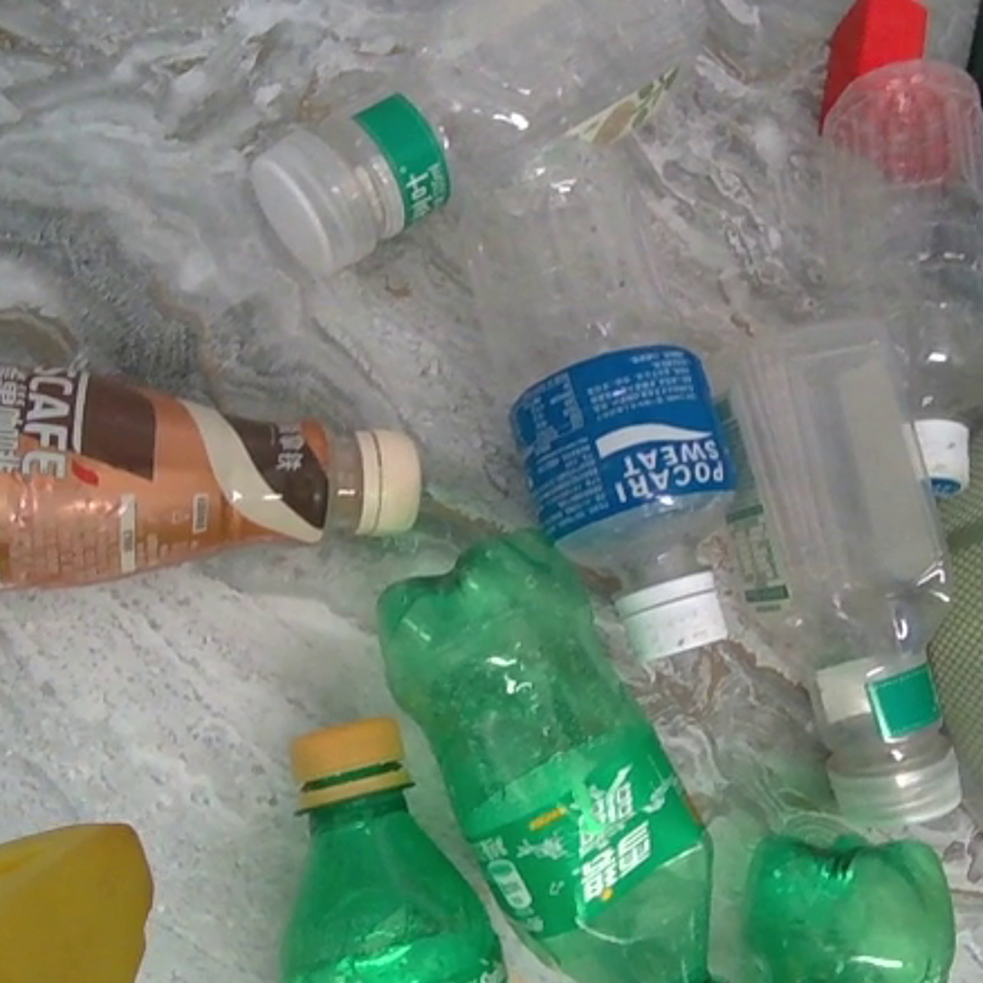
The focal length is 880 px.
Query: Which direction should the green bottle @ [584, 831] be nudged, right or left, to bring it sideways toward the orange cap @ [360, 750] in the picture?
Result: left
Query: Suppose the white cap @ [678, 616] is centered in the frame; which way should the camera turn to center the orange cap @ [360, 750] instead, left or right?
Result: left
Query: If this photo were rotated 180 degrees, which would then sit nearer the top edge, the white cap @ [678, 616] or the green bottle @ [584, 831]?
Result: the green bottle
